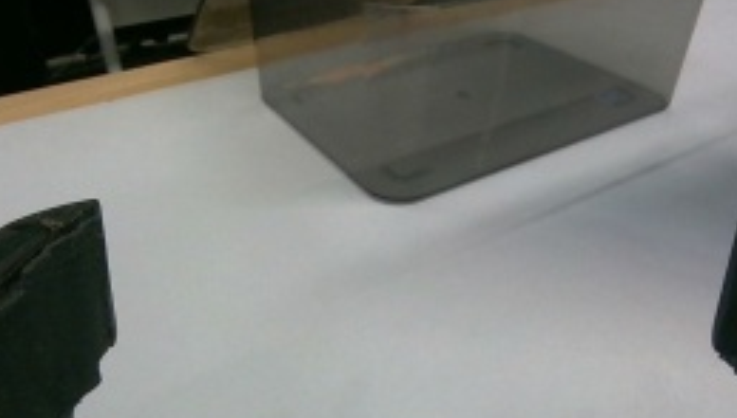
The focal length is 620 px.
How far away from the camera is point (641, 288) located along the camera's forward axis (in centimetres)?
25.9

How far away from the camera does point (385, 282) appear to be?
0.262 metres

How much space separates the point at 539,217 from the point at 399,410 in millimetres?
132

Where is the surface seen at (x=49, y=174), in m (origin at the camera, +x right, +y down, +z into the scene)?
(-0.174, -0.019, 0.333)

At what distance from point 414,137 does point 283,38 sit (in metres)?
0.108

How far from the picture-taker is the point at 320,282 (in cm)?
26.2

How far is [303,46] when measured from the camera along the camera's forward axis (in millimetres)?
324

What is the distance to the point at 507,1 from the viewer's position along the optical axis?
0.902 ft

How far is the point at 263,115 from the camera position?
38.8 centimetres

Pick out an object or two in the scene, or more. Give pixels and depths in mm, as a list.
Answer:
- box (479, 46): 279 mm

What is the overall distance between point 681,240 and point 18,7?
1643 mm

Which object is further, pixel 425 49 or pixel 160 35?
pixel 160 35

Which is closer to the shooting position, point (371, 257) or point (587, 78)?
point (371, 257)

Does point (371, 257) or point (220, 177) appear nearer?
point (371, 257)

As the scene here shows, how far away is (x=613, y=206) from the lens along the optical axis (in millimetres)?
307

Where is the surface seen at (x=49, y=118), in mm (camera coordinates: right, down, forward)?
(-203, -58, 387)

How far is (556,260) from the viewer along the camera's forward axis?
27.3 centimetres

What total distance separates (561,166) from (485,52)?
0.090 metres
